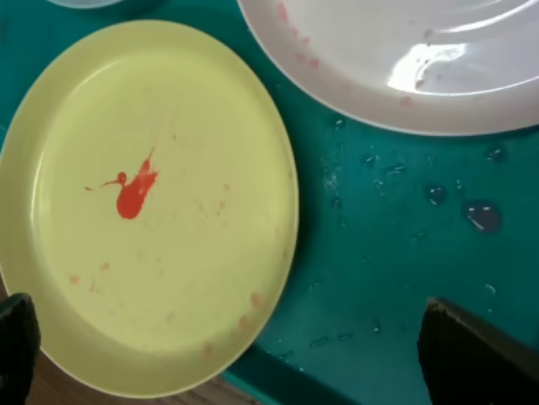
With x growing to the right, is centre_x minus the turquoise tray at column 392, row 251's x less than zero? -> yes
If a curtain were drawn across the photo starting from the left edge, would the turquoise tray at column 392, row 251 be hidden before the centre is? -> no
